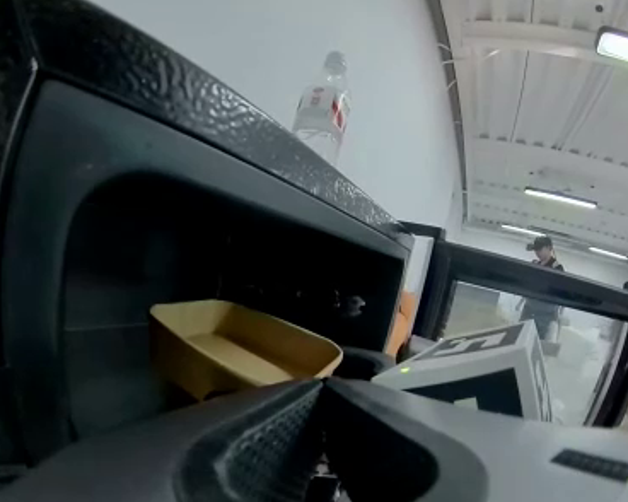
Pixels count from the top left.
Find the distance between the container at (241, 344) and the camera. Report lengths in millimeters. I'd say 267 millimeters.
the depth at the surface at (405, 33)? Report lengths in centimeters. I'd estimate 105.0 centimeters.
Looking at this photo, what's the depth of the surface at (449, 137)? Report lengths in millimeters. Its depth is about 2493 millimeters.
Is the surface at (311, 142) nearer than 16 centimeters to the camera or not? No
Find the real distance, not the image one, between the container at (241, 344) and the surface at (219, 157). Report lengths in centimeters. It's about 23.6 centimeters.
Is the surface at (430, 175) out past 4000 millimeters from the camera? No
